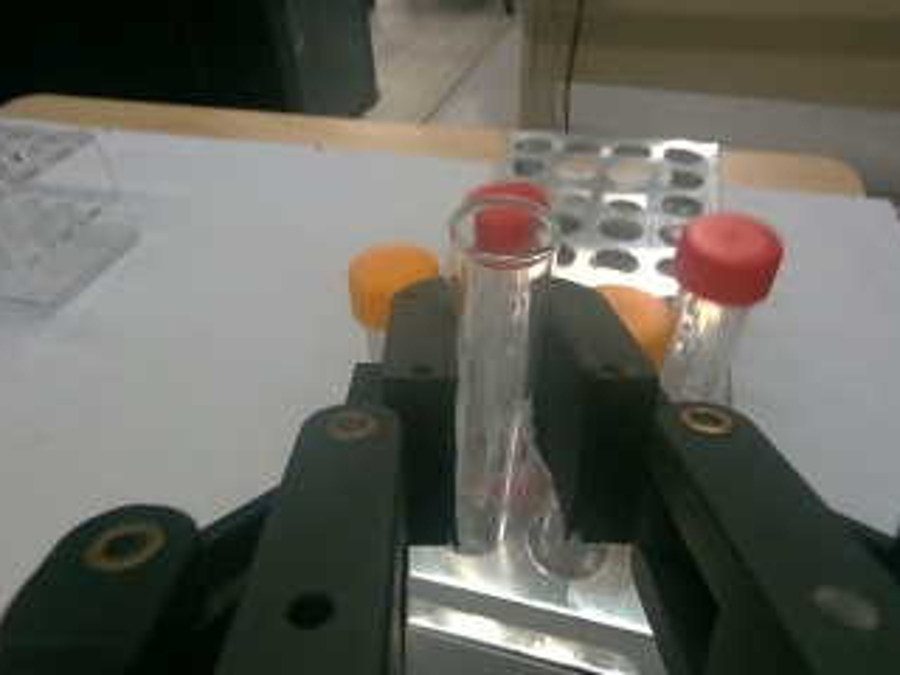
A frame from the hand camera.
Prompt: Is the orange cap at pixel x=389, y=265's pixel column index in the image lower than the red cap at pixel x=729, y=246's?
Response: Yes.

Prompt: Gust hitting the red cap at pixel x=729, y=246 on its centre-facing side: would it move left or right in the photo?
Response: Right.

